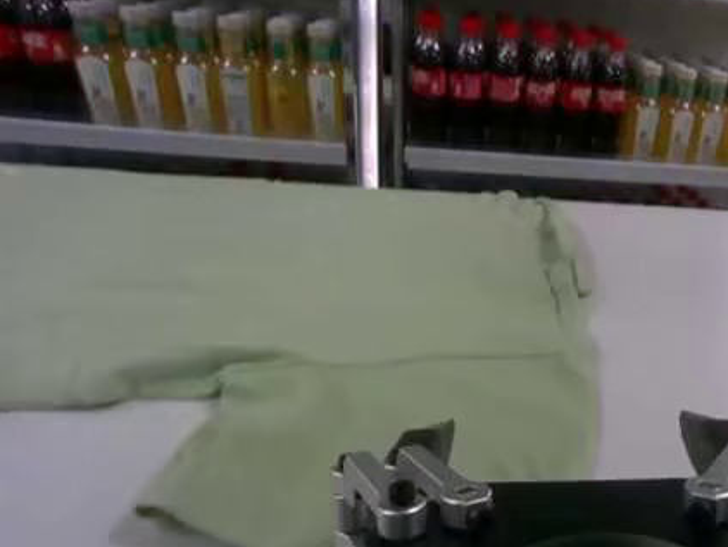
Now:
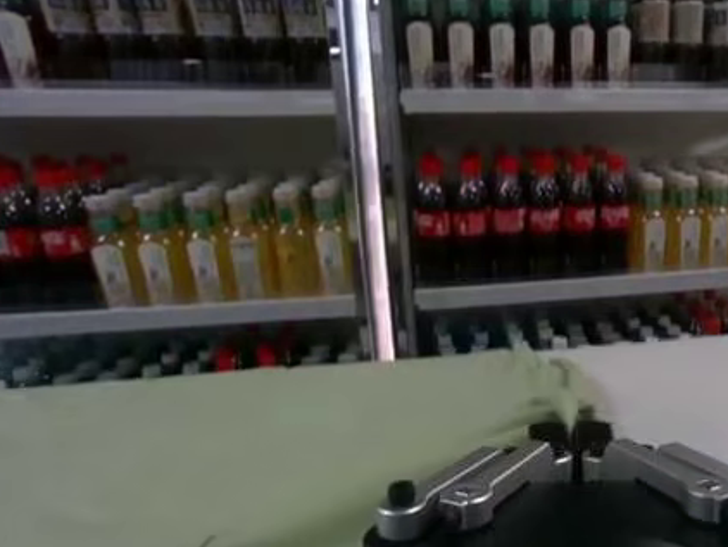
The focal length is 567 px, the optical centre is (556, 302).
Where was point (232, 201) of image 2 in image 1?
[224, 27]
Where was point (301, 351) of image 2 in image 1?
hidden
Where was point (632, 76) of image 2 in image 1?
out of view
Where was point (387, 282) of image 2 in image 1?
[377, 138]
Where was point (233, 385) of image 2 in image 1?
[232, 190]
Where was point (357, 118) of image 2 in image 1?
out of view
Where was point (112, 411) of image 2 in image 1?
[119, 196]
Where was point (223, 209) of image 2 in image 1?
[214, 36]
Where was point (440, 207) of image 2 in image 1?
[437, 65]
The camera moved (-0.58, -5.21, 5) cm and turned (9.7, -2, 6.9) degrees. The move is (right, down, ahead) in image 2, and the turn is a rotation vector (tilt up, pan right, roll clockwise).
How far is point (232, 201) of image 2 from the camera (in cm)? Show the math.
Same point in image 1: (224, 27)
Lens distortion: small
Corrected for the turn = (224, 27) rotated by (-9.7, 2, -6.9) degrees = (245, 178)
Shift in y = 178 - 201 = -23 px
Pixels from centre = 178 - 302 = -124 px
Depth = (focal length × move down - pixels from centre × move ahead) / shift = (567 × (-5.21) - (-124) × 5) / (-23) = (-2954.07 - (-620)) / (-23) = -2334.07 / (-23) = 101.5 cm
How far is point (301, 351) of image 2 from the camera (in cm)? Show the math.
Same point in image 1: hidden, so can't triangulate
Depth by eye ≈ 116.6 cm
